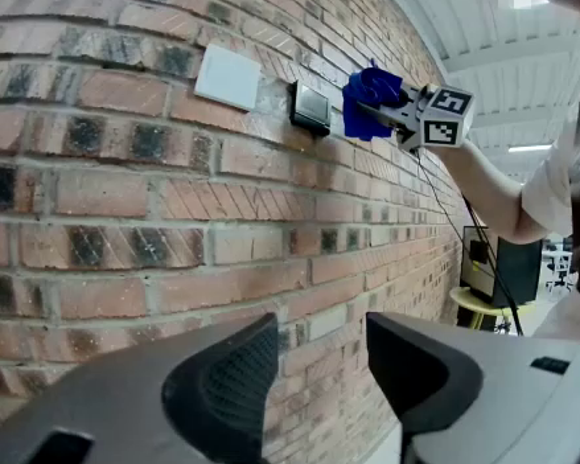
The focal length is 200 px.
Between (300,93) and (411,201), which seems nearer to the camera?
(300,93)

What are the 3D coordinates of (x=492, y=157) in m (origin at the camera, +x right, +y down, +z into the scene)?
(3.863, -1.394, 2.540)

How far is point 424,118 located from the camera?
0.226 m

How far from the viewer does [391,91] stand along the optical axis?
24.8cm

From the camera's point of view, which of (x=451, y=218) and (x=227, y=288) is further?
(x=451, y=218)

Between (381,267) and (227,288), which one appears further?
(381,267)

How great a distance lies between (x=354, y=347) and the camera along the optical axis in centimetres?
48.3

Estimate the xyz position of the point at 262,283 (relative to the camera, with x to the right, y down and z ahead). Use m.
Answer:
(-0.044, 0.081, 0.311)

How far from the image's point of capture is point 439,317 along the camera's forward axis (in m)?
1.128

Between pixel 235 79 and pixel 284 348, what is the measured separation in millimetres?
452

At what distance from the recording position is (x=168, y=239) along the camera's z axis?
0.755ft

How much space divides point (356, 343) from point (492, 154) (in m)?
4.482

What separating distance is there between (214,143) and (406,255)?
67.8 cm

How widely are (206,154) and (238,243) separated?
13.0cm

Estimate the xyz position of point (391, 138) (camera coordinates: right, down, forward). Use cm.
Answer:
(31.3, -29.3, 53.1)

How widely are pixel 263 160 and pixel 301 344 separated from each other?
0.346m

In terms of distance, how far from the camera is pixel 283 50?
28.8cm

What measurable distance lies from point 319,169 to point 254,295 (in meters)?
0.249

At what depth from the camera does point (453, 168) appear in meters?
0.306

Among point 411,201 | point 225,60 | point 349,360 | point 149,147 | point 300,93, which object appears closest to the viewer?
point 149,147

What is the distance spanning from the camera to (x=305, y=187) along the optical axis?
34.6 cm

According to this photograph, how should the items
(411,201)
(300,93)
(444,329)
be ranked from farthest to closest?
(411,201) > (300,93) > (444,329)

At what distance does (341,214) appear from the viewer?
16.11 inches
